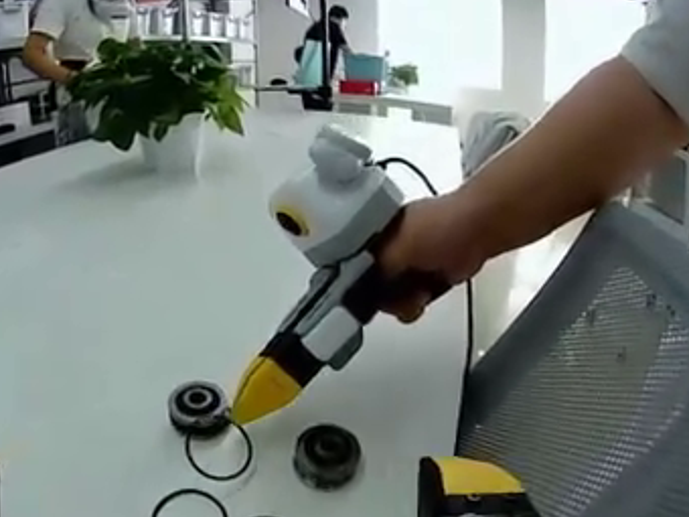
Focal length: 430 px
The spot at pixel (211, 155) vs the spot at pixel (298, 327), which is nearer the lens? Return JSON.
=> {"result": "spot at pixel (298, 327)"}
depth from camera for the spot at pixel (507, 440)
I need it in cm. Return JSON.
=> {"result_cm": 28.6}
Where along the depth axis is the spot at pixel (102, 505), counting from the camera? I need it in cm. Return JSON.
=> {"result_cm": 19.7}
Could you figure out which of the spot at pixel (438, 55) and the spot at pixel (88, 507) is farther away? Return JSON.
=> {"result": "spot at pixel (438, 55)"}
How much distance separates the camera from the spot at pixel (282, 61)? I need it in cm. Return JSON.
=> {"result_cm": 513.8}
